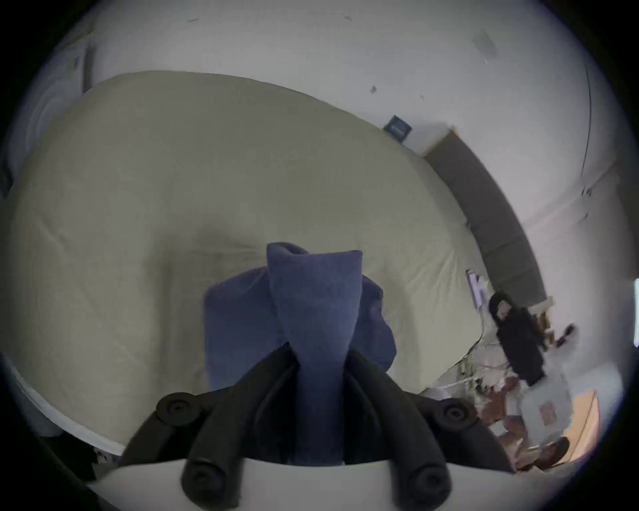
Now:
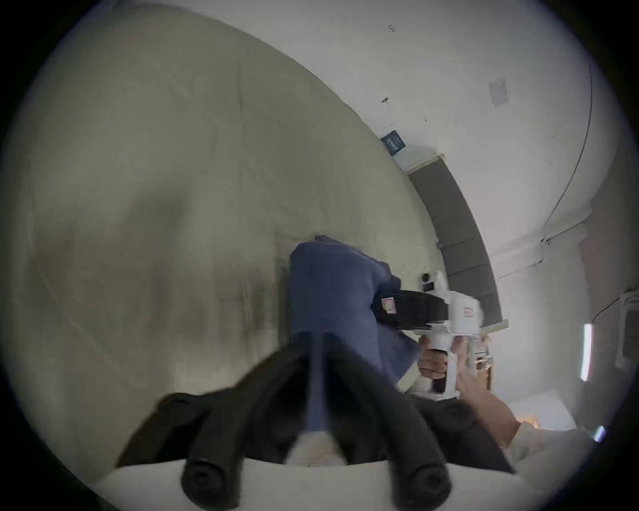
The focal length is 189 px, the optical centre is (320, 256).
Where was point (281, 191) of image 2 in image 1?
[229, 236]
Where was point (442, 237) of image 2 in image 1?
[470, 216]
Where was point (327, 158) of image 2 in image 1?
[287, 183]
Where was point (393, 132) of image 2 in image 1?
[395, 117]
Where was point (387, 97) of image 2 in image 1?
[374, 86]
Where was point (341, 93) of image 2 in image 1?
[326, 97]
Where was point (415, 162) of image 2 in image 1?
[427, 142]
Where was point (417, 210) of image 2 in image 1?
[434, 194]
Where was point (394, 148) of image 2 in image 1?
[401, 133]
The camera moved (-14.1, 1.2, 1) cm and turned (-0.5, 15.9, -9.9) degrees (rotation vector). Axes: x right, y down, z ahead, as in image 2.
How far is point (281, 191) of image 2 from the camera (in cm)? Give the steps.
In image 1: (229, 236)
Lens distortion: too large to triangulate
Estimated depth ≈ 19.2 cm
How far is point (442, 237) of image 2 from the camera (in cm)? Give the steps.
In image 1: (470, 216)
Lens distortion: too large to triangulate
Estimated depth ≈ 94.8 cm
